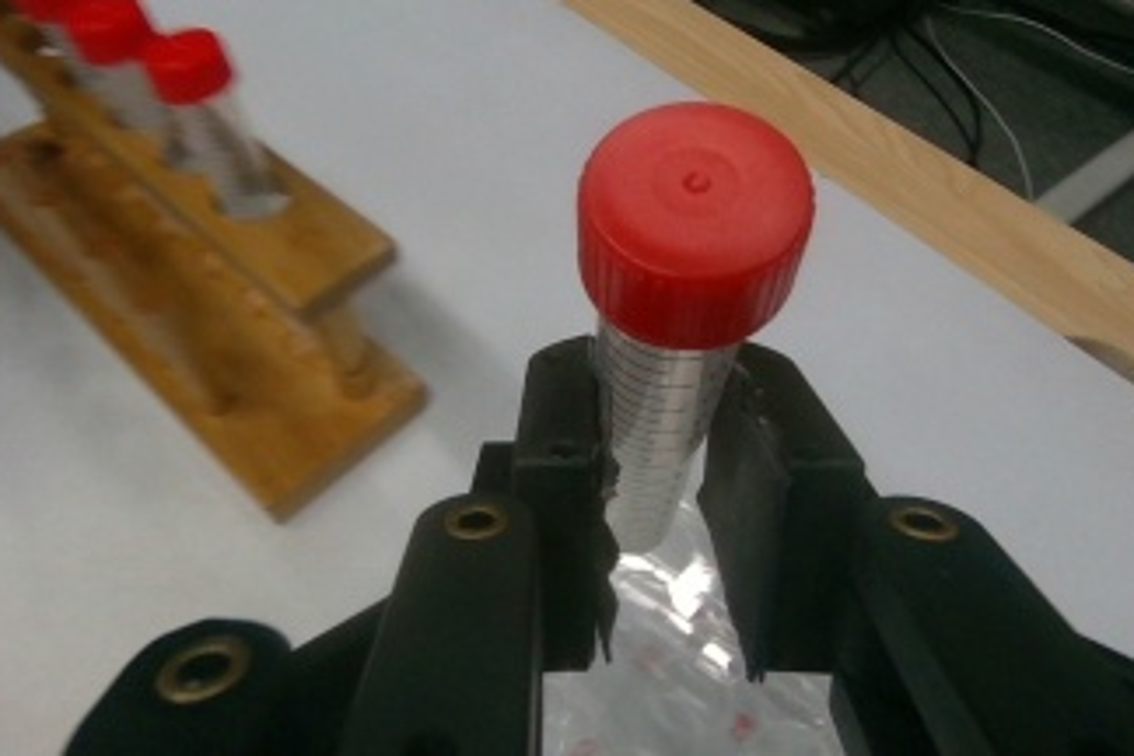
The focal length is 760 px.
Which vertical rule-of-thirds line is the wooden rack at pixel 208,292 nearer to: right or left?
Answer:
Left
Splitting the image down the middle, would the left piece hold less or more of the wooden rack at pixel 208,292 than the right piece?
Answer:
More
